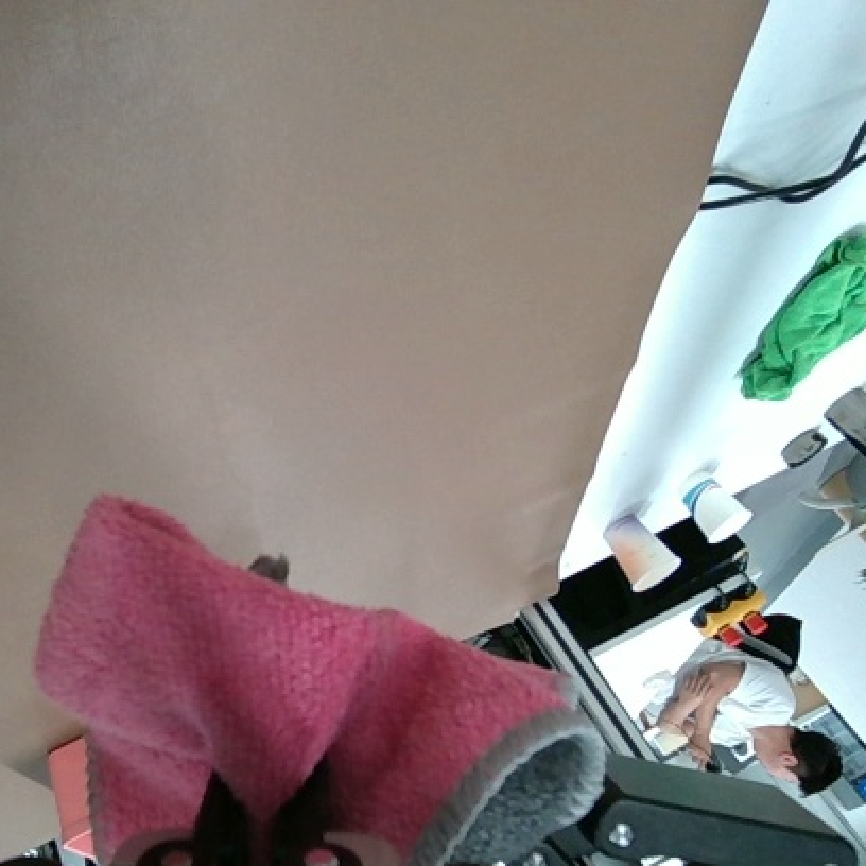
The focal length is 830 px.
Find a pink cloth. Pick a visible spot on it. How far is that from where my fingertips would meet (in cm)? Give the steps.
Where the fingertips would meet: at (269, 829), depth ≈ 16.4 cm
Pink cloth: at (272, 690), depth ≈ 13.7 cm
Ahead = object depth − fingertip depth = 13.7 − 16.4 = -2.7 cm
Right of the fingertips ≈ 0.2 cm
Down from the fingertips ≈ -3.4 cm
Straight-line distance = √(ahead² + right² + down²) = √((-2.7)² + 0.2² + (-3.4)²) = 4.3 cm
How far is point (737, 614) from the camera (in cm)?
182.1
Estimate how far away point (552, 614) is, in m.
1.202
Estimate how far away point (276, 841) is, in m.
0.131
